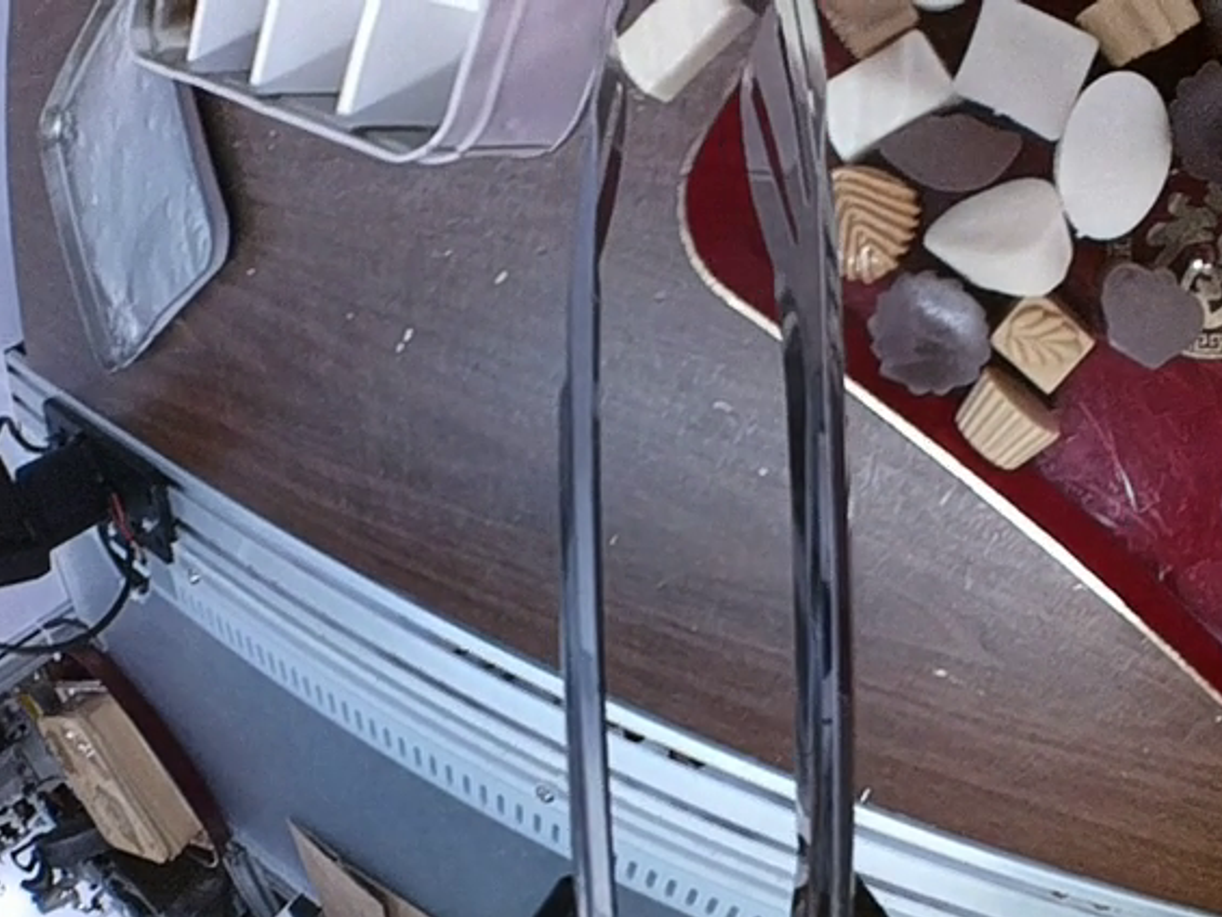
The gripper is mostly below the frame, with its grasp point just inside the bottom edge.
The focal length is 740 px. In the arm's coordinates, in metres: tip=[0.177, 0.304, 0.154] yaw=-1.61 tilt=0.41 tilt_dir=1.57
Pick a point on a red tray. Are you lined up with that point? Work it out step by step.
Red tray: pixel (1166, 433)
Going straight down, the gripper lands at: (899, 508)
Offset right in the image: about 0.074 m
Offset up in the image: about 0.034 m
Image right, in the arm's axes = (cos(yaw), sin(yaw)) = (cos(-1.61), sin(-1.61)) = (-0.039, -0.999)
Image up, in the arm's axes = (-sin(yaw), cos(yaw)) = (0.999, -0.039)
Move = offset right * image right + offset up * image up = 0.074 * (-0.039, -0.999) + 0.034 * (0.999, -0.039) = (0.031, -0.075) m
Goal = tip + move = (0.177, 0.304) + (0.031, -0.075) = (0.208, 0.229) m
Distance to move = sqrt(0.031^2 + (-0.075)^2) = 0.081 m
Lined up (within 0.02 m)? 0.081 >= 0.02, so no
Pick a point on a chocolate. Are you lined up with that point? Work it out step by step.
Chocolate: pixel (931, 336)
Going straight down, the gripper lands at: (899, 508)
Offset right in the image: about 0.008 m
Offset up in the image: about 0.055 m
Image right, in the arm's axes = (cos(yaw), sin(yaw)) = (cos(-1.61), sin(-1.61)) = (-0.039, -0.999)
Image up, in the arm's axes = (-sin(yaw), cos(yaw)) = (0.999, -0.039)
Move = offset right * image right + offset up * image up = 0.008 * (-0.039, -0.999) + 0.055 * (0.999, -0.039) = (0.055, -0.010) m
Goal = tip + move = (0.177, 0.304) + (0.055, -0.010) = (0.232, 0.294) m
Distance to move = sqrt(0.055^2 + (-0.010)^2) = 0.056 m
Lined up (within 0.02 m)? 0.056 >= 0.02, so no
